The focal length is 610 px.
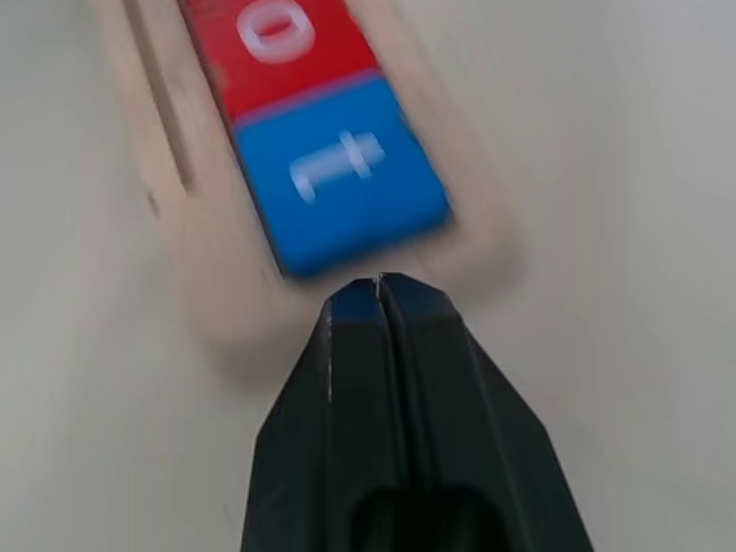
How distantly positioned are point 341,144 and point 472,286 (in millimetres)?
36

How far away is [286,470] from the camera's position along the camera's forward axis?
0.205 ft

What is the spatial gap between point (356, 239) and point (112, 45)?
0.072 m

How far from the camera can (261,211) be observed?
10.6 cm

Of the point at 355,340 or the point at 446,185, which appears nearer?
the point at 355,340

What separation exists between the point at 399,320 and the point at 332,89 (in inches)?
2.28

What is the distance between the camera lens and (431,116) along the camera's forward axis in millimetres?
120

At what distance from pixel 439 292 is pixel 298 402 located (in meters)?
0.028

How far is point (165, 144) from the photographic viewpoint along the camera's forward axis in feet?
0.378

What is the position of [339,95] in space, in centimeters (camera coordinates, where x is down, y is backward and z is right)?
(-3.4, -11.3, -0.5)

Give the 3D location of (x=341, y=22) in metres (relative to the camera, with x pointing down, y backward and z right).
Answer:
(-0.052, -0.120, -0.005)

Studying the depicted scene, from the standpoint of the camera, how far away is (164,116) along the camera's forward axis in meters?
0.117

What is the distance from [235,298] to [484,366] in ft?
0.160

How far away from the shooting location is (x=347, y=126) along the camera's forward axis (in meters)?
0.111

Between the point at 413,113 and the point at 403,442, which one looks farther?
the point at 413,113

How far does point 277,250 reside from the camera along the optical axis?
0.339 ft

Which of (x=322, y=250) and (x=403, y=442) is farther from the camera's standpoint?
(x=322, y=250)

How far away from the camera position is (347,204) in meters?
0.105

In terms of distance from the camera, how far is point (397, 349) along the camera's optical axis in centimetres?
7.1

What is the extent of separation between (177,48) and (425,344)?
90mm

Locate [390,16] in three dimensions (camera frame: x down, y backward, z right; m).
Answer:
(-0.057, -0.128, 0.005)
